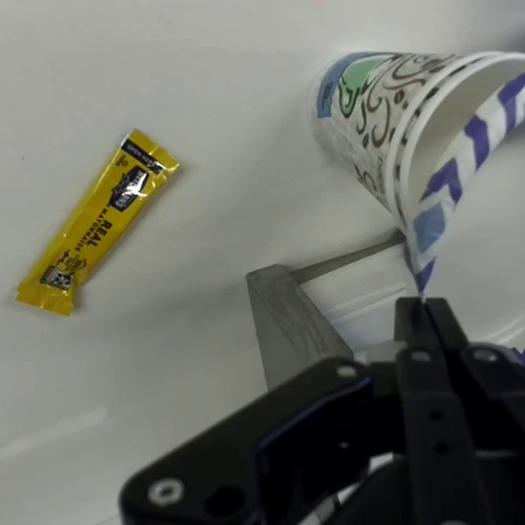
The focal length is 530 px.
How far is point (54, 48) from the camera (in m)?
0.24
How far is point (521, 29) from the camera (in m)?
0.34
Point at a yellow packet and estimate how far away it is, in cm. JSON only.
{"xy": [141, 166], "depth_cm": 27.9}
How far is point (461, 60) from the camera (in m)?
0.21
